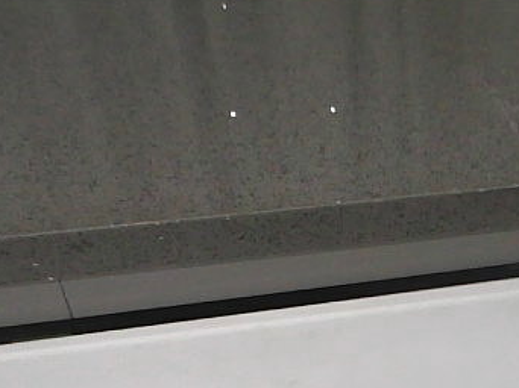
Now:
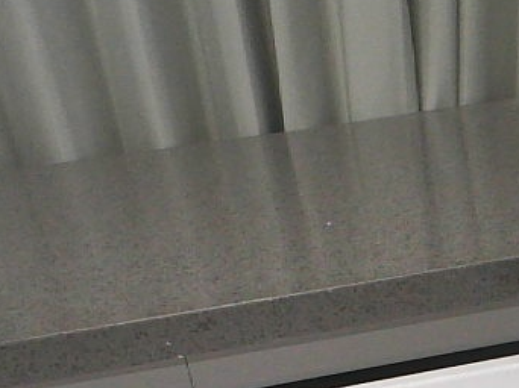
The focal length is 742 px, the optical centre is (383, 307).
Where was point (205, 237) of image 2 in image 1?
[86, 115]
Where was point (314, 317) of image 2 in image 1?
[209, 244]
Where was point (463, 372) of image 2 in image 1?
[372, 306]
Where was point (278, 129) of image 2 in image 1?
out of view
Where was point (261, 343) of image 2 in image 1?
[147, 267]
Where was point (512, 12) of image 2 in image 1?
out of view
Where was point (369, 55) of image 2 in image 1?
out of view
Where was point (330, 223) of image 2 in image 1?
[235, 114]
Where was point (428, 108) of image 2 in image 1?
out of view
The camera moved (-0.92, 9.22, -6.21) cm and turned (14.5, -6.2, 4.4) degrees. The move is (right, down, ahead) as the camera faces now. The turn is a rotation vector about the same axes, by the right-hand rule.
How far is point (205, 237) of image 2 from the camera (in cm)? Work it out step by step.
Match in image 1: (86, 115)
Lens distortion: small
Corrected for the turn = (86, 115) rotated by (-14.5, 6.2, -4.4) degrees = (177, 329)
Shift in y = 329 - 237 = 92 px
Pixels from centre = 329 - 307 = 22 px
Depth = (focal length * move down - pixels from centre * move ahead) / shift = (742 * 9.22 - 22 * (-6.21)) / 92 = (6841.24 - (-136.62)) / 92 = 6977.86 / 92 = 75.8 cm
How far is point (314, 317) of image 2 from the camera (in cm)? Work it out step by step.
Match in image 1: (209, 244)
Lens distortion: small
Corrected for the turn = (209, 244) rotated by (-14.5, 6.2, -4.4) degrees = (294, 443)
Shift in y = 443 - 317 = 126 px
Pixels from centre = 443 - 307 = 136 px
Depth = (focal length * move down - pixels from centre * move ahead) / shift = (742 * 9.22 - 136 * (-6.21)) / 126 = (6841.24 - (-844.56)) / 126 = 7685.8 / 126 = 61.0 cm
